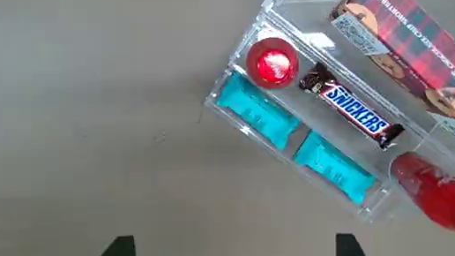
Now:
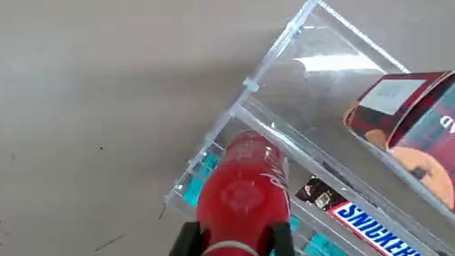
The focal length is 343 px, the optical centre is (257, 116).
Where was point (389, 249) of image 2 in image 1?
[360, 120]
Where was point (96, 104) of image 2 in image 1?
[153, 37]
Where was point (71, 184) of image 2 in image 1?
[133, 98]
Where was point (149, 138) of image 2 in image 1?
[191, 62]
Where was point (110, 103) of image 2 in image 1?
[163, 37]
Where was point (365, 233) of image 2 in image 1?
[345, 109]
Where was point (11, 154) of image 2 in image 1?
[88, 76]
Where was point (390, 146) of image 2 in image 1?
[347, 4]
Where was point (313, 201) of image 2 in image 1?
[310, 89]
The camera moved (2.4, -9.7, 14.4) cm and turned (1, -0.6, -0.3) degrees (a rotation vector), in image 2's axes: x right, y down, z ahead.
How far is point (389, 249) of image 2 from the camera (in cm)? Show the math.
Match in image 1: (360, 120)
Lens distortion: small
Without the rotation = (360, 120) rotated by (-1, 0.6, 0.3) degrees = (364, 127)
Shift in y = 127 - 249 = -122 px
Pixels from centre = 127 - 116 = 11 px
Depth = (focal length × move down - pixels from centre × move ahead) / shift = (343 × (-9.7) - 11 × 14.4) / (-122) = (-3327.1 - 158.4) / (-122) = -3485.5 / (-122) = 28.6 cm
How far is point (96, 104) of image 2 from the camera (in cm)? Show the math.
Match in image 1: (153, 37)
Lens distortion: small
Without the rotation = (153, 37) rotated by (-1, 0.6, 0.3) degrees = (158, 43)
Shift in x = 158 - 96 = 62 px
Pixels from centre = 158 - 257 = -99 px
Depth = (focal length × move right - pixels from centre × move ahead) / shift = (343 × 2.4 - (-99) × 14.4) / 62 = (823.2 - (-1425.6)) / 62 = 2248.8 / 62 = 36.3 cm
